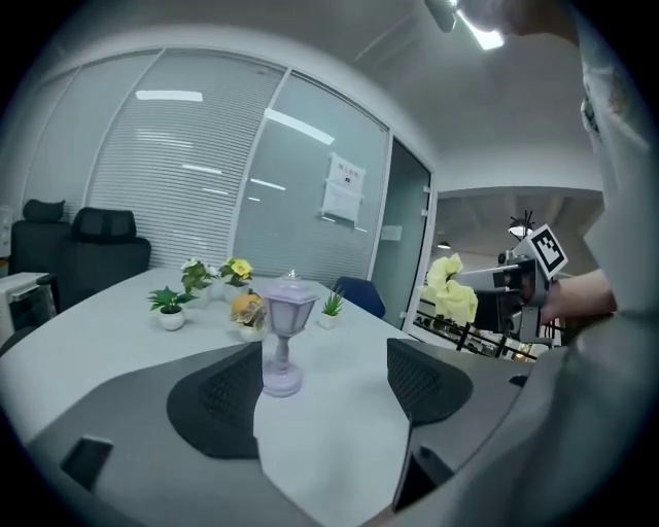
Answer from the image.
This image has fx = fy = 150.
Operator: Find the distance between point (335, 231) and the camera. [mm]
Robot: Roughly 1176 mm
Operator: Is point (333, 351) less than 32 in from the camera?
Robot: Yes
